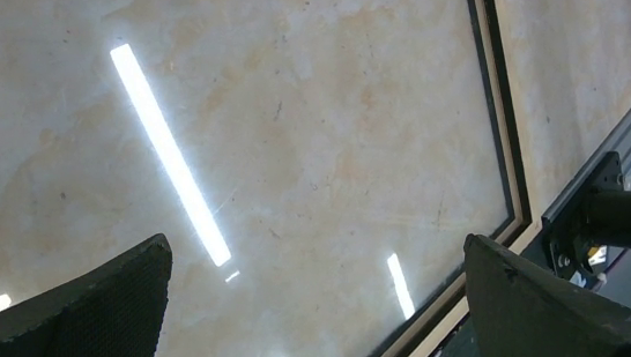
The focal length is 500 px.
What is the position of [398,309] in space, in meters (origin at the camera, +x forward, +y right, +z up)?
(0.364, 0.061, -0.096)

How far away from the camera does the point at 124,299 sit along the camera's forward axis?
111mm

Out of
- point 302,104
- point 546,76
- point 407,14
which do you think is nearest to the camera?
point 302,104

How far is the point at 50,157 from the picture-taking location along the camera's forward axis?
20.8 centimetres

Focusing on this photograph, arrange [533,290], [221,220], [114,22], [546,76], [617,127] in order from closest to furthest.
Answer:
1. [533,290]
2. [114,22]
3. [221,220]
4. [546,76]
5. [617,127]

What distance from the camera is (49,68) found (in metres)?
0.205

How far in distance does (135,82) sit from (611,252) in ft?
1.981

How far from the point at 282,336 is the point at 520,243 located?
27.0cm

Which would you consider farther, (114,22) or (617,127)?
(617,127)

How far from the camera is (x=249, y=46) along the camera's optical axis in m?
0.267

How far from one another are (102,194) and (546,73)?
1.426 ft

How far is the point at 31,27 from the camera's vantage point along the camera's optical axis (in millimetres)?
200

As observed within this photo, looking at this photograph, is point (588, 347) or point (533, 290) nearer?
point (588, 347)

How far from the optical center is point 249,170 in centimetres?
27.2

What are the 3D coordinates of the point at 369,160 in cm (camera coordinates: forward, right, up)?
(33.4, 3.6, 1.2)

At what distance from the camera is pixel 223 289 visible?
26.7 centimetres

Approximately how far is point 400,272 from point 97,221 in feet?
0.717

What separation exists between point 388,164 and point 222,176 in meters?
0.132

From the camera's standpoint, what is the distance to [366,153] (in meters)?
0.333

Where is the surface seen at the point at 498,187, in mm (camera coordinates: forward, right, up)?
(445, 164, -8)

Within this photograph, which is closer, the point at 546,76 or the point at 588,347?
the point at 588,347

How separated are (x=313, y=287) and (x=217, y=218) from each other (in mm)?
83

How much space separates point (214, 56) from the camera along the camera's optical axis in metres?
0.255
